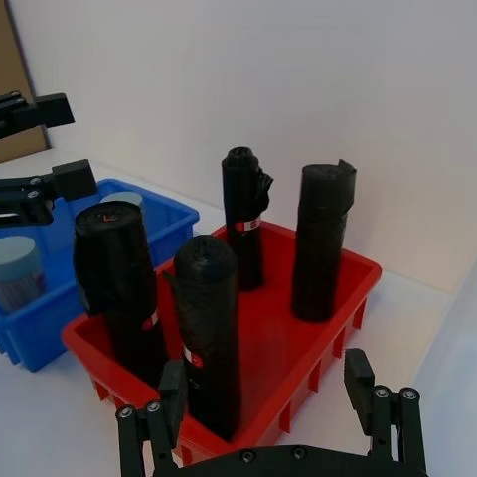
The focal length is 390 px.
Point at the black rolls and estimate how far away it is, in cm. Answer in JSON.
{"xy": [210, 329], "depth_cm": 24.0}
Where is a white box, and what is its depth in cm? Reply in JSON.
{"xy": [467, 318], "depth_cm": 37.8}
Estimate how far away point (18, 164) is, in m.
0.78
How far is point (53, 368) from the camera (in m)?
0.36
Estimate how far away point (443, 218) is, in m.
0.42
